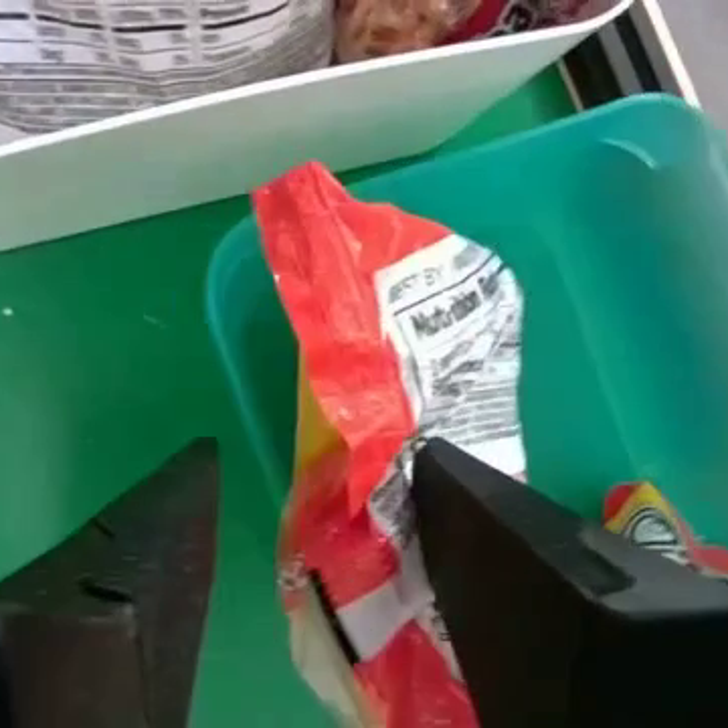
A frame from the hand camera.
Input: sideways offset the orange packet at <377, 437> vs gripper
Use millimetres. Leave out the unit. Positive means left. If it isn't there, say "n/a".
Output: -5
